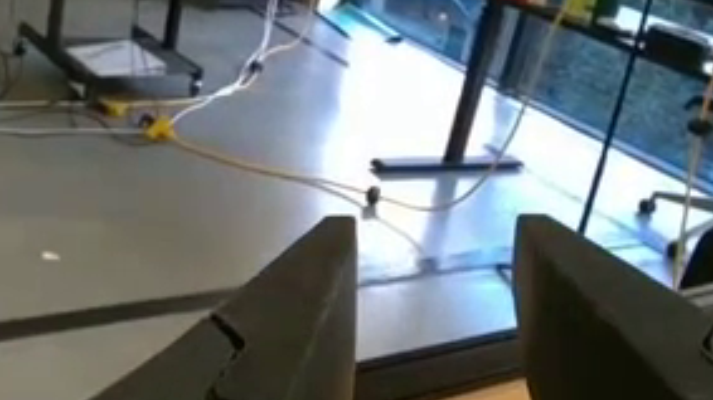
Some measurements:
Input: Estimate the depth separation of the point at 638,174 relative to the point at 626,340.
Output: ~3.40 meters.
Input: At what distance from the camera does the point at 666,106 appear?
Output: ~3.41 meters.
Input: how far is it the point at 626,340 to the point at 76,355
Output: ~1.82 meters.
